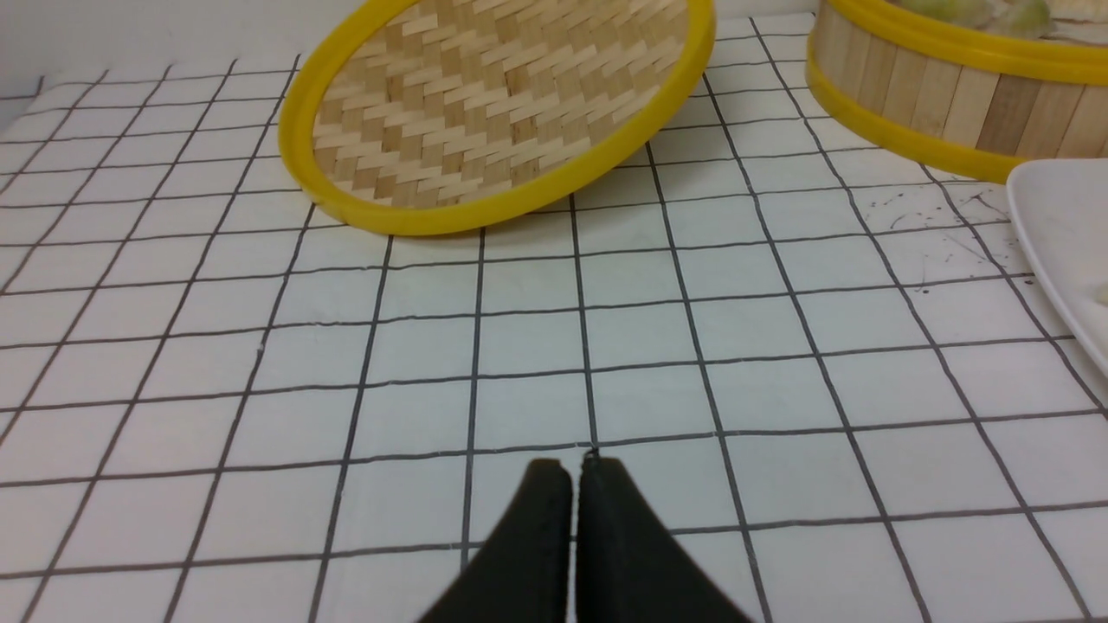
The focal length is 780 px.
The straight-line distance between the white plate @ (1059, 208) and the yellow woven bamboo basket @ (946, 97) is 3.1in.
